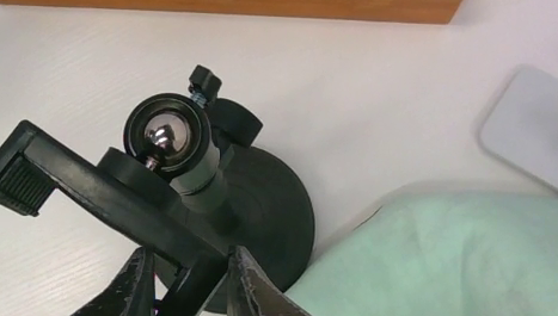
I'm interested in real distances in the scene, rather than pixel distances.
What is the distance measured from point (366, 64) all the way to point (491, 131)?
0.09m

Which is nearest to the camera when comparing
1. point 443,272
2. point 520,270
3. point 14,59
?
point 520,270

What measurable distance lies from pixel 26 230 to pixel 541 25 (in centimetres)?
38.1

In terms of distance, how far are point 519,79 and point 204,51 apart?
21.0 centimetres

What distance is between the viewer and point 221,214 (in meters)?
0.29

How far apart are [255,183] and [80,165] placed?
204 millimetres

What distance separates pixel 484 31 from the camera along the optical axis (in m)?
0.38

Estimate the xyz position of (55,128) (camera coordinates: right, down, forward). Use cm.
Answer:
(-16.7, -2.3, 36.9)

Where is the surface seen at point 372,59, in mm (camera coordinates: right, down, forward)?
(62, -68, 377)

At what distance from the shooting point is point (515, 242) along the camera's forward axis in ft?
0.98

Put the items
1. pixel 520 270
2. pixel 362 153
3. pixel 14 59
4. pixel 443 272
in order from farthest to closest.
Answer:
pixel 14 59 → pixel 362 153 → pixel 443 272 → pixel 520 270

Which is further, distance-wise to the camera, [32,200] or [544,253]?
[544,253]

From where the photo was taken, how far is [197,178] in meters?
0.17

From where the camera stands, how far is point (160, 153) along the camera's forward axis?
15.3 cm

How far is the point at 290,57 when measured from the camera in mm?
379

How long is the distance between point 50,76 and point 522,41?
335 millimetres

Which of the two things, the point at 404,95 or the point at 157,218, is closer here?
the point at 157,218

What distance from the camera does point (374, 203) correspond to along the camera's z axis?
1.141ft

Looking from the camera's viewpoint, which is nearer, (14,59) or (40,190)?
(40,190)

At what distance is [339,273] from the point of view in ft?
1.06

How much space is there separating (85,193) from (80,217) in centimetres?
23.3

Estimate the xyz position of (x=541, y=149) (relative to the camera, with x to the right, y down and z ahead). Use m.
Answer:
(0.159, -0.004, 0.347)

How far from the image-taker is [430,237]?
319 mm
